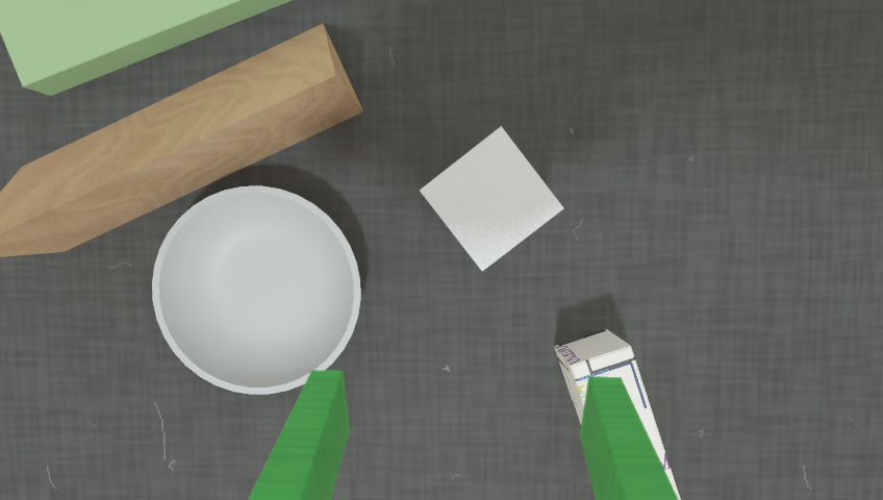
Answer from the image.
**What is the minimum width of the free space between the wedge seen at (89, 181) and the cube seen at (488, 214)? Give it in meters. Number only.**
0.047

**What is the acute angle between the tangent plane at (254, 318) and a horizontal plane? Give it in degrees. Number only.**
0

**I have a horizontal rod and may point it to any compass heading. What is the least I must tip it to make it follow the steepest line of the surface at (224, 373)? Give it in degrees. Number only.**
62

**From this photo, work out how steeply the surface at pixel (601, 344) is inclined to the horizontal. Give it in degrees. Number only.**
90

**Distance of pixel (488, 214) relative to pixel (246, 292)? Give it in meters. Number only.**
0.121

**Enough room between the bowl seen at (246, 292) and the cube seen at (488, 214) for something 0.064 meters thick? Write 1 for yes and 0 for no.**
0

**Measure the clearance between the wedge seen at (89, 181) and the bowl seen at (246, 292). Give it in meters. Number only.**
0.010

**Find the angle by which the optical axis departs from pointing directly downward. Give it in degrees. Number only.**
3

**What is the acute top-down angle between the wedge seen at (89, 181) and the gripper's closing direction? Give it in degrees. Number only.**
25

